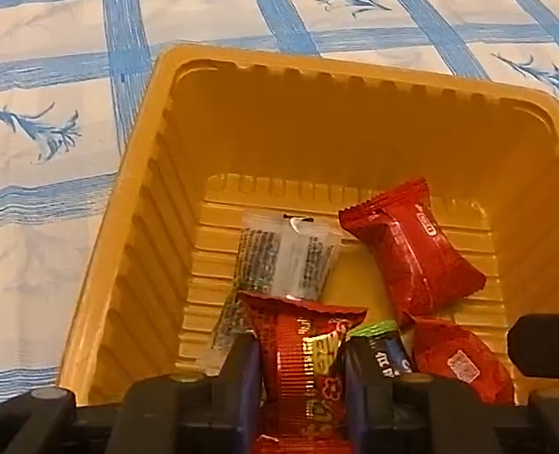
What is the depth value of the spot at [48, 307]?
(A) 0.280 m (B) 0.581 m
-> A
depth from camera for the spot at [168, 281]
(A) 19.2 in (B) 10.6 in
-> B
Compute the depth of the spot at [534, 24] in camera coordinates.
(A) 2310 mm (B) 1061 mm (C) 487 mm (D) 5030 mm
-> C
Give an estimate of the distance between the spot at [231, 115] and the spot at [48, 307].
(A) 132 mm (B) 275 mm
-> A
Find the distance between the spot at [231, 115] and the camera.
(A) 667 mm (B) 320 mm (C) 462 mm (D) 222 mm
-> B
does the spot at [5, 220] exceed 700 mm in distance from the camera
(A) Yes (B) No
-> B
